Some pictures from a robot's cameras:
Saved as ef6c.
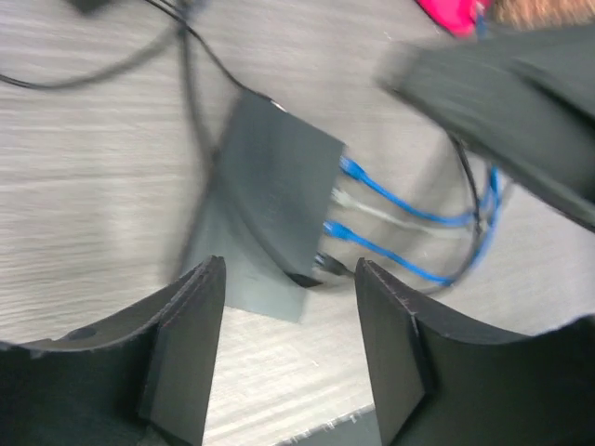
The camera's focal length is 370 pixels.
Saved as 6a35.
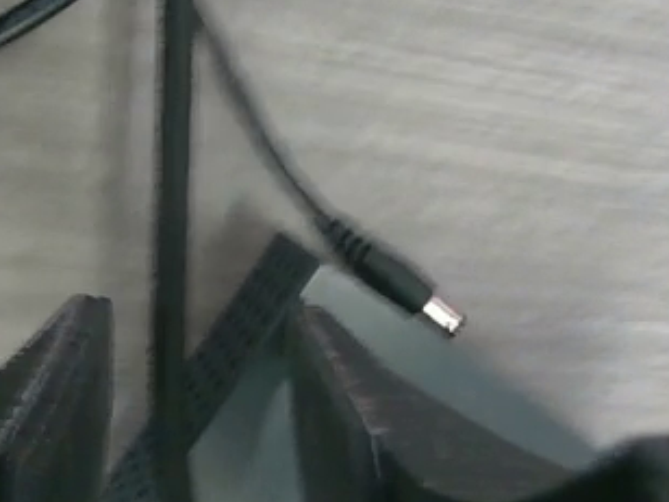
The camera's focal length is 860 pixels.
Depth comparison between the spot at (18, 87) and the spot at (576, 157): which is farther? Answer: The spot at (576, 157)
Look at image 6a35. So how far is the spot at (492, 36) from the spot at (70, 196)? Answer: About 9.2 centimetres
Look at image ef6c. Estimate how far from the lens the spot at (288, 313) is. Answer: About 28.6 centimetres
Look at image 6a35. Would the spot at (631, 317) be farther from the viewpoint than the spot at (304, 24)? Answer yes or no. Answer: Yes
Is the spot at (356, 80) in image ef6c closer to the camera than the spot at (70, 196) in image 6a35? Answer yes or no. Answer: No
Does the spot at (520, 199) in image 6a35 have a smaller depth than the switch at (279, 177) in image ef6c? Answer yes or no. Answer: Yes
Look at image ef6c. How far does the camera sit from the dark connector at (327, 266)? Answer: About 32.9 centimetres
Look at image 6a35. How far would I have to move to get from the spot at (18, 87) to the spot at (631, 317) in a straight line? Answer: About 14.7 centimetres
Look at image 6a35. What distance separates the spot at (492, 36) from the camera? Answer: About 18.1 centimetres
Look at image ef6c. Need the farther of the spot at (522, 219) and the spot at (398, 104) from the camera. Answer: The spot at (522, 219)
